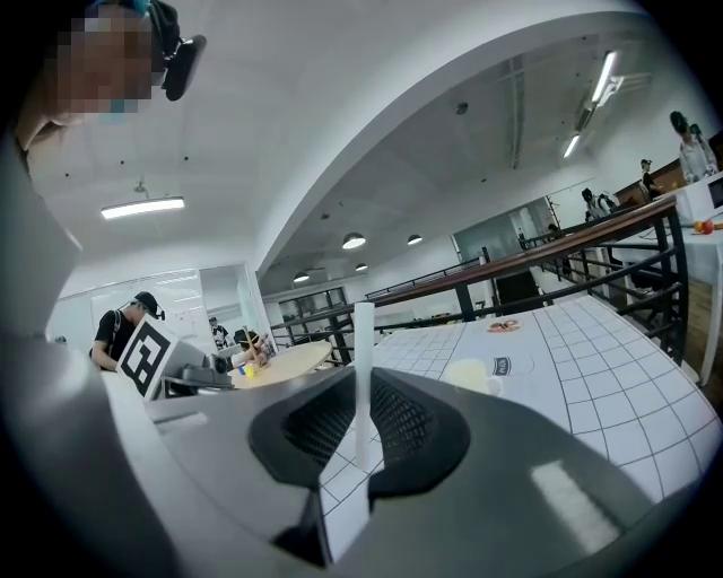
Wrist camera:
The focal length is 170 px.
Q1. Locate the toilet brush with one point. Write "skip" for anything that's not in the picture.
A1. skip

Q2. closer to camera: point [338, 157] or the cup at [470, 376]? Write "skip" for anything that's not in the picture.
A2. The cup at [470, 376]

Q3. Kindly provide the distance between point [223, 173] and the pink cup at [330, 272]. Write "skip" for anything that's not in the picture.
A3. skip

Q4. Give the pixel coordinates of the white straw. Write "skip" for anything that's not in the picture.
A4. [364, 361]

